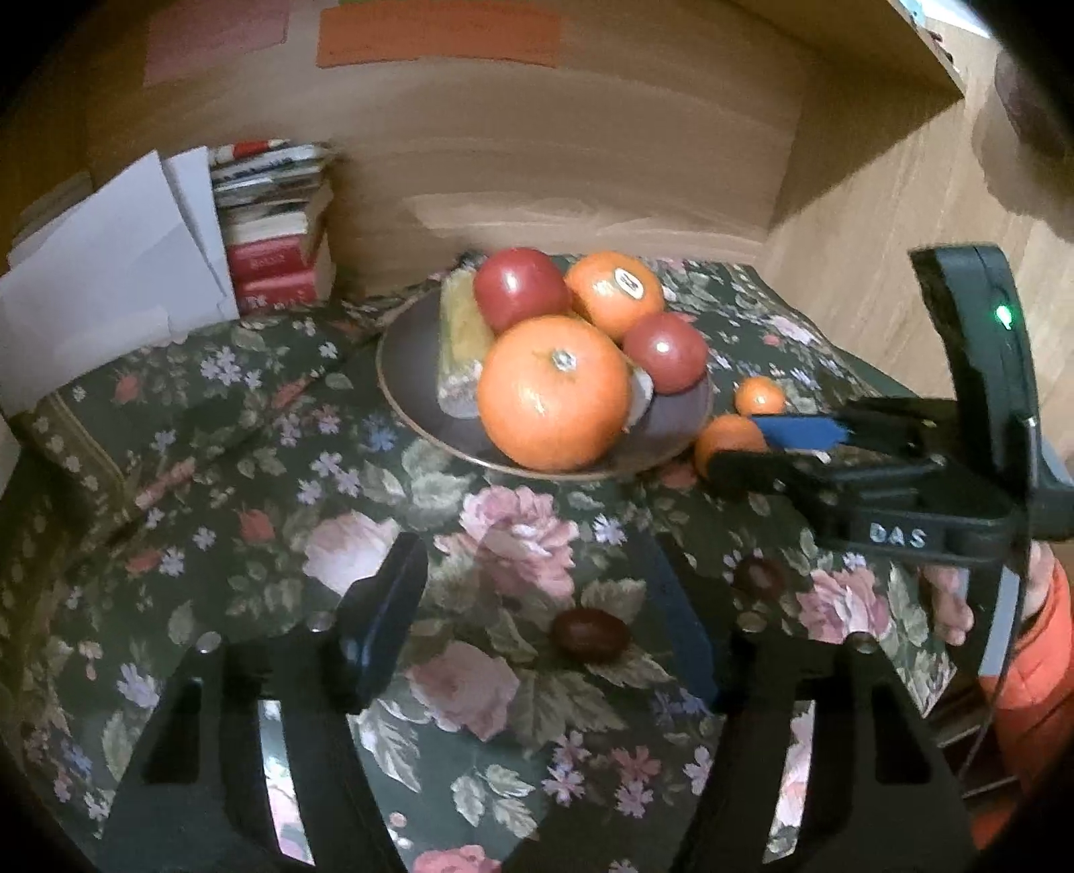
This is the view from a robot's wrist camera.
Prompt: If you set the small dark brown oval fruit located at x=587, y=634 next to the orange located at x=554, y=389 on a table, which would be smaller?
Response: The small dark brown oval fruit.

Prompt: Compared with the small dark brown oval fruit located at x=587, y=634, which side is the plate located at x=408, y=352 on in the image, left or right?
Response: Left.

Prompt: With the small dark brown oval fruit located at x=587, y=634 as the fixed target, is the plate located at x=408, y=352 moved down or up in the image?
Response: Down.

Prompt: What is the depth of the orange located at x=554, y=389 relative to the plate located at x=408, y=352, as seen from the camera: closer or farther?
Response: Closer.

